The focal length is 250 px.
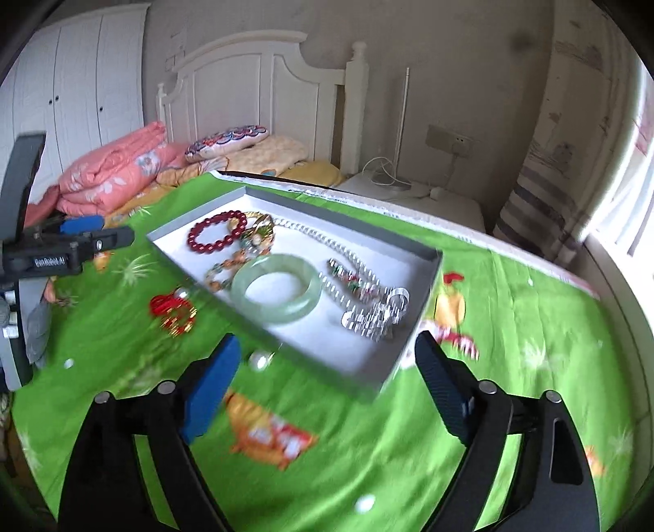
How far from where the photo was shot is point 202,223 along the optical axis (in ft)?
0.972

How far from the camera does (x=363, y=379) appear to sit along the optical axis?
16.3 cm

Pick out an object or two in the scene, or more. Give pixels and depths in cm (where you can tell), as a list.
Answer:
- green patterned cloth [368,450]: 12.4 cm
- shallow grey tray [425,282]
- red bead bracelet [217,236]
- white headboard [254,94]: 96.8 cm
- pale green jade bangle [276,287]
- silver chain [368,311]

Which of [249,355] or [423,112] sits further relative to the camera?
[423,112]

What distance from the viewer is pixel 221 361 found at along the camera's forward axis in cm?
8.7

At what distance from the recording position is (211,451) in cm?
11.4

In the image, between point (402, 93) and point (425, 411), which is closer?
point (425, 411)

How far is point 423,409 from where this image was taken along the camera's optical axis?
0.145 m

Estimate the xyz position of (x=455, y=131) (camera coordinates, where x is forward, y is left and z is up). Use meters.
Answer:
(0.759, -0.481, 0.533)

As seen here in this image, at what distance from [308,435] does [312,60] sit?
47.96 inches

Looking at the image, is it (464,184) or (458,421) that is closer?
(458,421)

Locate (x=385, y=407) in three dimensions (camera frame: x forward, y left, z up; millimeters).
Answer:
(147, -37, -90)

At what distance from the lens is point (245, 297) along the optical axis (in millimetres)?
192

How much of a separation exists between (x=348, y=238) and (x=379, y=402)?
0.619 feet

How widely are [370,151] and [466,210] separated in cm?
46.4

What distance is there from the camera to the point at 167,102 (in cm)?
119.3

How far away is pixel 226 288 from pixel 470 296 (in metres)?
0.245

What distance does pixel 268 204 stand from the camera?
0.336m
